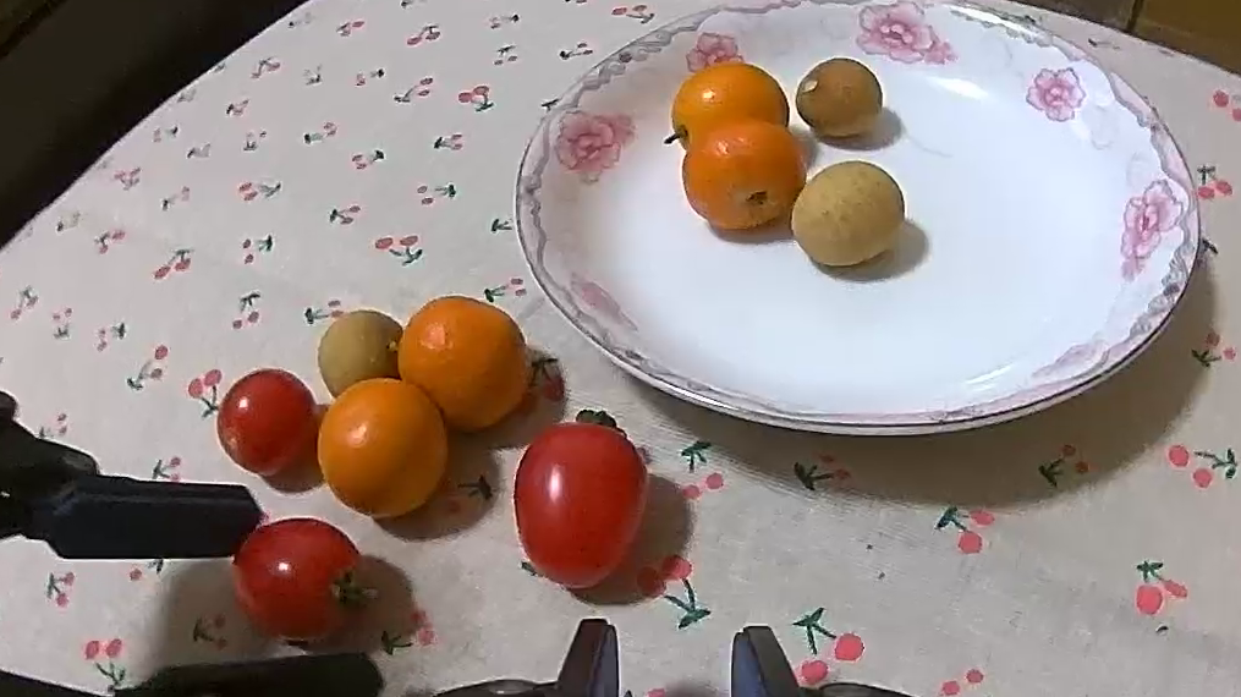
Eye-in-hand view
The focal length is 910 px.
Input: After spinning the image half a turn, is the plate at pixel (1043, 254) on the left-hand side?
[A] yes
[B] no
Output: [A] yes
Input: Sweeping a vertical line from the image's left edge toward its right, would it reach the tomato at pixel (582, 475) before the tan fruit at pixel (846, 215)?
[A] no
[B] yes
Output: [B] yes
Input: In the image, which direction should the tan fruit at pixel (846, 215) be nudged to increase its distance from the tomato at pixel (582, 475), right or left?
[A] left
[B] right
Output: [B] right
